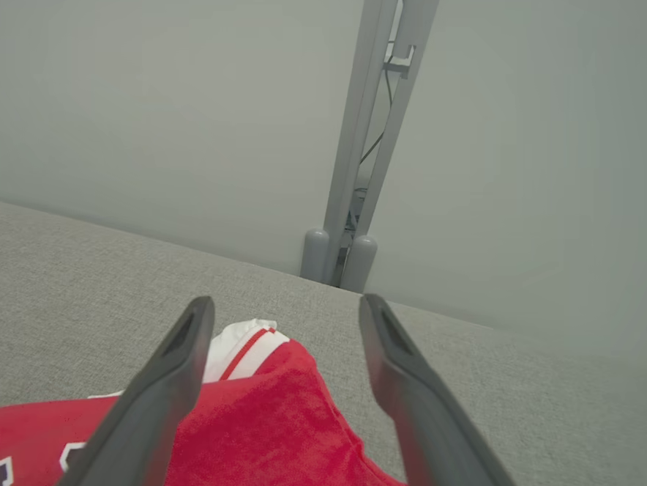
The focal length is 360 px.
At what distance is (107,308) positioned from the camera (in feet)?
0.77

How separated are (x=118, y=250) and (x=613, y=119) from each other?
52.2cm

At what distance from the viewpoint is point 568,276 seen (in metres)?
0.54

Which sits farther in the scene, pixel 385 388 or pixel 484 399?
pixel 484 399

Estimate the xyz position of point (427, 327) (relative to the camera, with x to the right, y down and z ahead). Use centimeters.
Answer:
(8.0, 6.6, 28.8)

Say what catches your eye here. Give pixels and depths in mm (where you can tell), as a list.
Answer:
- jersey (267, 419)
- grey post (355, 148): 496 mm

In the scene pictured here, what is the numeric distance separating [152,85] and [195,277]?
0.34 m

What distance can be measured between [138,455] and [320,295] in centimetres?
24.2

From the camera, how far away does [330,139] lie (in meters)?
0.49

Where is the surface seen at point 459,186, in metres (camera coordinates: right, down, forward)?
(0.177, -0.073, 0.504)

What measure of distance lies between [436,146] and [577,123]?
14.7 cm

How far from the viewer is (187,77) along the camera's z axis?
475mm

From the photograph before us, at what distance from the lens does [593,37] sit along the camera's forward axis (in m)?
0.39

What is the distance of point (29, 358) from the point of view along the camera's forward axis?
19.2cm

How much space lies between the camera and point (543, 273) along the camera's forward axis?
0.55 m

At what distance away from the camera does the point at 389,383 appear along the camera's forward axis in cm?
8.2

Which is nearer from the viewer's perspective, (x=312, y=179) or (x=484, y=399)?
(x=484, y=399)

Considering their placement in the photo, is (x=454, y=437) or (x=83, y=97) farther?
(x=83, y=97)
